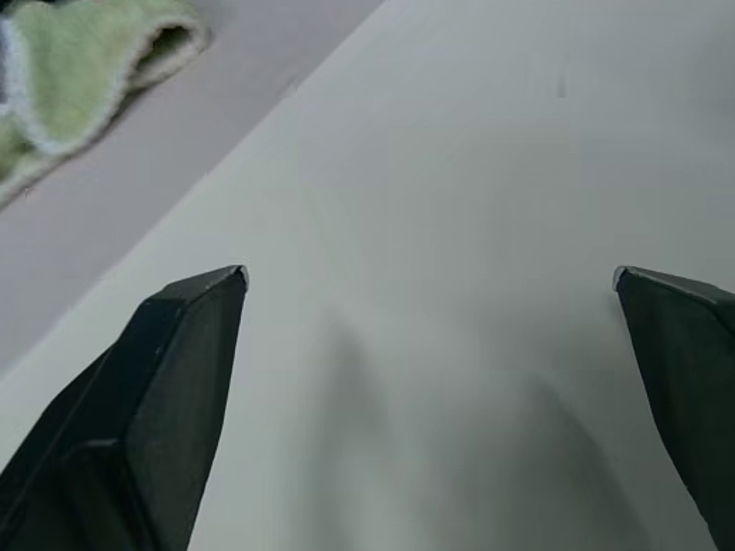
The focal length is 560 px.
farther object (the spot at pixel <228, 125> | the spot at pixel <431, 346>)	The spot at pixel <228, 125>
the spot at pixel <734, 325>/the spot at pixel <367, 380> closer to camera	The spot at pixel <734, 325>
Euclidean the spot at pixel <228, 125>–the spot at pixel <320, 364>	14.1cm
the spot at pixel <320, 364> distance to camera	13.6cm
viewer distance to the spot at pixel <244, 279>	10.7cm
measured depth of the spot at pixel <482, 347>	11.9cm
